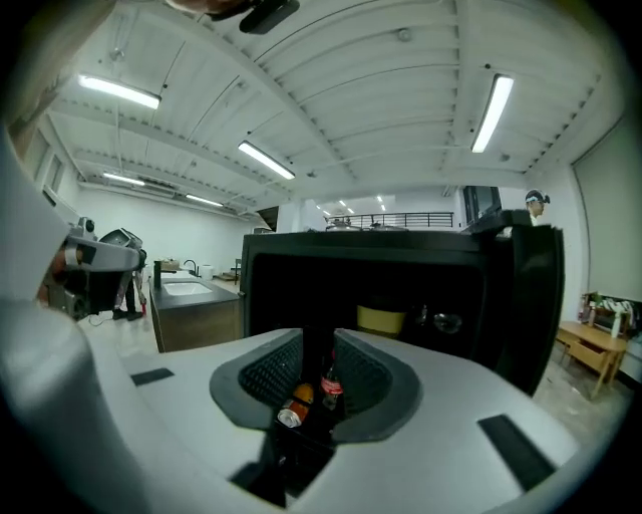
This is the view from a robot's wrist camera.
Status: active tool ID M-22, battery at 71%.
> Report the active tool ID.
The active tool ID is M-22.
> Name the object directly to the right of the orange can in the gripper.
A cola bottle
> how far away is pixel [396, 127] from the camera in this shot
168.5cm
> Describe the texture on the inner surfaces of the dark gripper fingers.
A grid of small bumps
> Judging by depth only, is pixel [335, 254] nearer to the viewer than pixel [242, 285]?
yes
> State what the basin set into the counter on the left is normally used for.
It is used for washing things with water.
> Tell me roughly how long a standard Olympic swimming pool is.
50 metres
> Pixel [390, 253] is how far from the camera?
16.4cm
